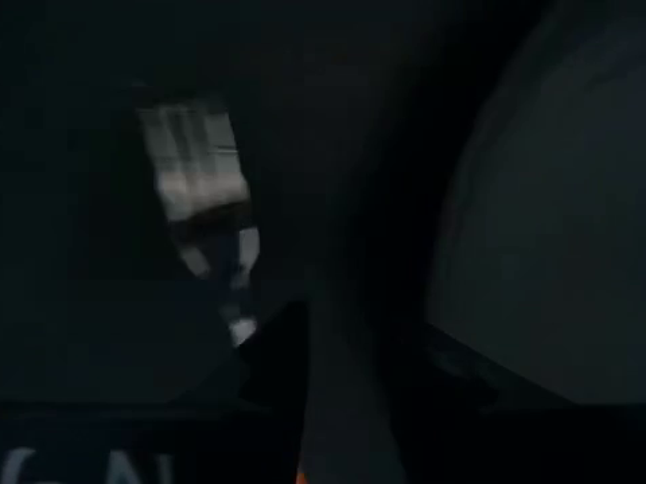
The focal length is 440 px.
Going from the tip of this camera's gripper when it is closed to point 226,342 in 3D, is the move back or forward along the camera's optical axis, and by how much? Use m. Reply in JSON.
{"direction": "forward", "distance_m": 0.033}

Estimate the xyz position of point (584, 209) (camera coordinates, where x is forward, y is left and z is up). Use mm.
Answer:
(157, -93, 12)

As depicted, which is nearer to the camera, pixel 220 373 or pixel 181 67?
pixel 220 373

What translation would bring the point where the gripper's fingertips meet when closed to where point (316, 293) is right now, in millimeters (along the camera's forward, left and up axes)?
(35, 8, 3)

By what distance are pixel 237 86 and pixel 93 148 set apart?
4.3cm

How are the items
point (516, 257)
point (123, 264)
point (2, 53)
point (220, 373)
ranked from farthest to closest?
1. point (516, 257)
2. point (123, 264)
3. point (2, 53)
4. point (220, 373)

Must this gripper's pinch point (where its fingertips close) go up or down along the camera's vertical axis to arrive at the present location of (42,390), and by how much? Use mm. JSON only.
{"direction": "down", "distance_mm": 26}

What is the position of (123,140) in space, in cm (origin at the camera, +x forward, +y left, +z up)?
(11.5, 5.4, 2.7)

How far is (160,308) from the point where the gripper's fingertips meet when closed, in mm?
63

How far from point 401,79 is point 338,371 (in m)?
0.097

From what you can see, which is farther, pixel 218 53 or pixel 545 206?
pixel 545 206

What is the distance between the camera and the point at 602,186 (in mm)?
156

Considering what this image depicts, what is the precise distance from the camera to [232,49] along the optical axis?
4.64 inches

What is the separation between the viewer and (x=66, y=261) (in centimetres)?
12.5

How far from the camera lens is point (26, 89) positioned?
0.108 m

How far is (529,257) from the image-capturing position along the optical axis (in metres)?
0.156

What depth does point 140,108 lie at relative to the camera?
114 millimetres

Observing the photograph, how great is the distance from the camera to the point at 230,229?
13.6 cm

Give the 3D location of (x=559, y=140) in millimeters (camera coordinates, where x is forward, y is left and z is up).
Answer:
(149, -79, 34)

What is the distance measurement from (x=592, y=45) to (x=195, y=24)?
0.125 m

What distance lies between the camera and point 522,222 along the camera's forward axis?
15.3cm

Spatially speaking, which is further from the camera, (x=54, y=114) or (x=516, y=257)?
(x=516, y=257)

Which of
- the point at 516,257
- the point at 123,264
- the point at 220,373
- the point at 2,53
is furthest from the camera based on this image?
the point at 516,257

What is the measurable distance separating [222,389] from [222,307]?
0.265ft

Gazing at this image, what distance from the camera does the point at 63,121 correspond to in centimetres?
11.1

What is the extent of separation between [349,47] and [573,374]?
5.59 inches

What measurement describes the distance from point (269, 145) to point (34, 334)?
0.296ft
